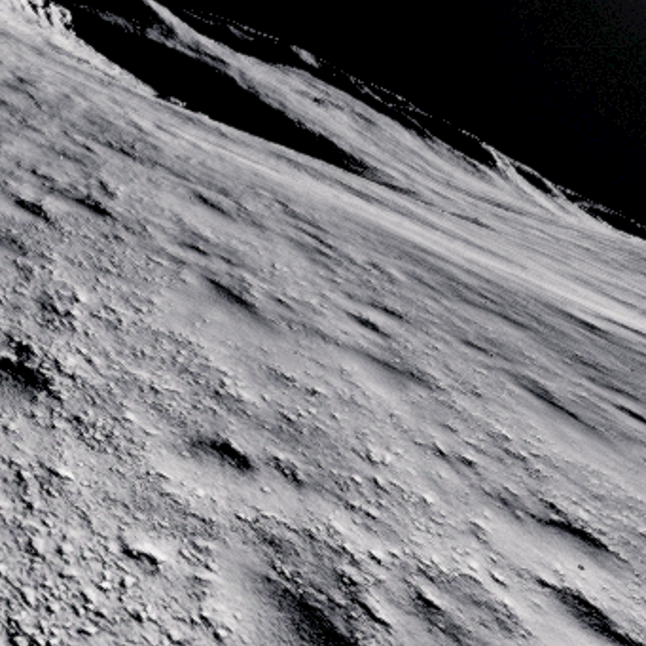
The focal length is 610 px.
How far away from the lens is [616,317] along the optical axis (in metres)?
19.8

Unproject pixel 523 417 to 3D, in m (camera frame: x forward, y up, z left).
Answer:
(6.89, -0.96, -2.05)

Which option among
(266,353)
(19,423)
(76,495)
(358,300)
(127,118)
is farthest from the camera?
(127,118)

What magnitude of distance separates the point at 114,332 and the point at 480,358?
5.32 metres

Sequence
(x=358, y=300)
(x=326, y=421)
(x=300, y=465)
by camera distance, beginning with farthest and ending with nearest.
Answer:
(x=358, y=300) > (x=326, y=421) > (x=300, y=465)

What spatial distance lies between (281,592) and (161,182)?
815cm

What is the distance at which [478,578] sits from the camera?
12.2 ft

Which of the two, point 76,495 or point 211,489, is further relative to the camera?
point 211,489

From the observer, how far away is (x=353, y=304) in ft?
26.6

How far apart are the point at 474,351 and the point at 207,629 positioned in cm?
666

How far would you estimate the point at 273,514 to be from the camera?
3321 millimetres

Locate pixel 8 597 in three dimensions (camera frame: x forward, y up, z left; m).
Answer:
(2.07, -0.96, 1.11)

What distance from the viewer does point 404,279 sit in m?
11.0

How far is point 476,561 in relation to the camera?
3.88 metres

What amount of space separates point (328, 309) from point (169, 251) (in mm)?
2030

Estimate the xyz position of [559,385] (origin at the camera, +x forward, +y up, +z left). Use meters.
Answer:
(8.84, -0.80, -3.11)

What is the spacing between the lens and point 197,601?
2.50 m

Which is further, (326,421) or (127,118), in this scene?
(127,118)

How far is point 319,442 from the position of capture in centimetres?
433

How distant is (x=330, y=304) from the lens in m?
7.65

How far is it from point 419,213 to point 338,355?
178 ft

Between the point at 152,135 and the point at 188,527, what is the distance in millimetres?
13170

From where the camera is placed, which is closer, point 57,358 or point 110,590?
point 110,590
